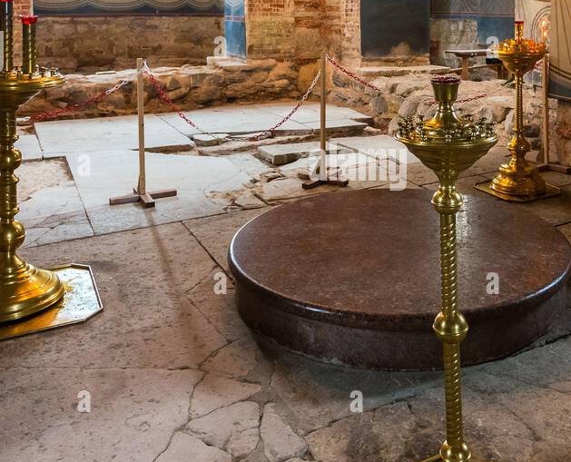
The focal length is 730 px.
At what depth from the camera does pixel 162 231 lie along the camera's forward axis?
5.21 m

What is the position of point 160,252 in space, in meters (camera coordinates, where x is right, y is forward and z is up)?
(-0.78, 4.76, -0.14)

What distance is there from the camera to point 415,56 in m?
11.4

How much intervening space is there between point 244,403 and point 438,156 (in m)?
1.52

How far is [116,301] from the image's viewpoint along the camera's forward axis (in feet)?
13.1

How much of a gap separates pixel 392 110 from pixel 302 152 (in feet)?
8.43

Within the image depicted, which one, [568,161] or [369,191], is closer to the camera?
[369,191]

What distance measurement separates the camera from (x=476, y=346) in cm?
316

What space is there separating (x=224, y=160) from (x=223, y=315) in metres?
3.85

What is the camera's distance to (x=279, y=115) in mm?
10287

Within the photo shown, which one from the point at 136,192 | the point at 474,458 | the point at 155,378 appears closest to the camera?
the point at 474,458

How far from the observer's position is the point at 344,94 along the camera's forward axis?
435 inches

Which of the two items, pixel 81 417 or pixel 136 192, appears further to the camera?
pixel 136 192

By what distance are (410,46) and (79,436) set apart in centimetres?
973

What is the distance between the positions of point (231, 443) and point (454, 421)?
0.95 meters

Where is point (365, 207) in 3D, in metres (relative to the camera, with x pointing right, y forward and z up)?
(0.51, 4.61, 0.15)

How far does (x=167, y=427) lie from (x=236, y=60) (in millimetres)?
10115

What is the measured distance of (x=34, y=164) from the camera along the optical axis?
24.4ft

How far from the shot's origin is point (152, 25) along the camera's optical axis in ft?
62.9

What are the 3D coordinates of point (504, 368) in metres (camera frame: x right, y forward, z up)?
(0.96, 3.15, -0.60)

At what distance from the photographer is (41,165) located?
7416mm

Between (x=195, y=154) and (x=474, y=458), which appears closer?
(x=474, y=458)

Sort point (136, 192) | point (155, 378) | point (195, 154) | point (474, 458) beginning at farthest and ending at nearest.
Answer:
point (195, 154), point (136, 192), point (155, 378), point (474, 458)
